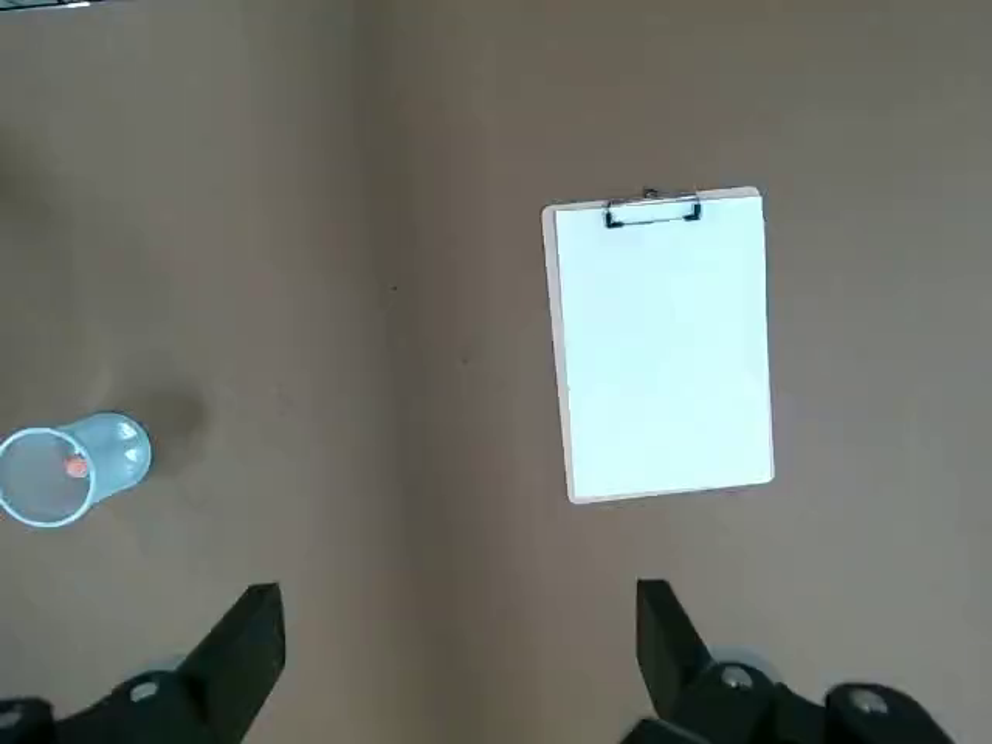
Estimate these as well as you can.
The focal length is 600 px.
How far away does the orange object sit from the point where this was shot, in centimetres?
56.3

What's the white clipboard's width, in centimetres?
21.8

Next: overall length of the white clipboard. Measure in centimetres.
31.1

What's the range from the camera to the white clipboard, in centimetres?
60.7

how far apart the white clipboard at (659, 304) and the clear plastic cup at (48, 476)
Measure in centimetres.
61.0

